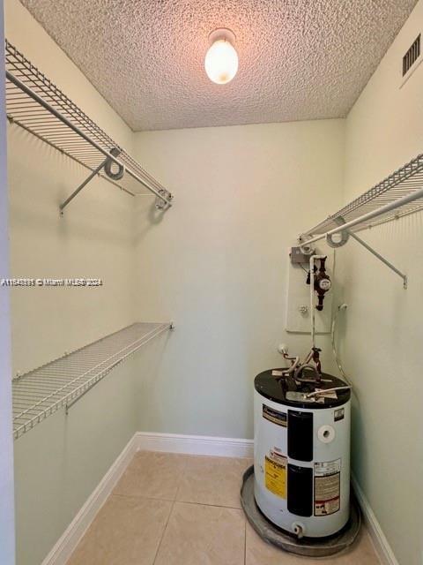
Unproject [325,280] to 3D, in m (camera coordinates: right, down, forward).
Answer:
(0.74, -0.01, 1.82)

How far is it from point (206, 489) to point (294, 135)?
95.5 inches

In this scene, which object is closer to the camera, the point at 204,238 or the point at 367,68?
the point at 367,68

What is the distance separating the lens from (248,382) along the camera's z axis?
2.05 m

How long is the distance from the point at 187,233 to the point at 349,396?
146 centimetres

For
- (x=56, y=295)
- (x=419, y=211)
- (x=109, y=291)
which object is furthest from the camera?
(x=109, y=291)

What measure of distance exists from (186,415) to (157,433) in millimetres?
276

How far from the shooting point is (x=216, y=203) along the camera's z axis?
2027 millimetres

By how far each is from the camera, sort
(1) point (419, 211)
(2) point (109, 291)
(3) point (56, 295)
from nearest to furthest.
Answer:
1. (1) point (419, 211)
2. (3) point (56, 295)
3. (2) point (109, 291)

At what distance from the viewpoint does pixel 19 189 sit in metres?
1.08

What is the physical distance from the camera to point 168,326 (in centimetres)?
209

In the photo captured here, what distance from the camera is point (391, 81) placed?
1.29 m

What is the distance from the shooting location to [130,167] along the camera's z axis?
168cm

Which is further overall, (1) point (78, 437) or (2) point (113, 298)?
(2) point (113, 298)

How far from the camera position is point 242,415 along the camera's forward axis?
2072mm

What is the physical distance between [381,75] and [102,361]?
1924mm

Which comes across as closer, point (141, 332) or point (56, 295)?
point (56, 295)

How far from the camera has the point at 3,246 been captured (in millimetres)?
528

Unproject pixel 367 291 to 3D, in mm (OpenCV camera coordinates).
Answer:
(861, 51, 1540)

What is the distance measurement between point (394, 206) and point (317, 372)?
3.97ft

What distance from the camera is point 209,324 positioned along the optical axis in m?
2.07

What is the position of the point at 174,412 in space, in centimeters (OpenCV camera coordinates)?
(-29, 100, 214)

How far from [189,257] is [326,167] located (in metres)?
1.14
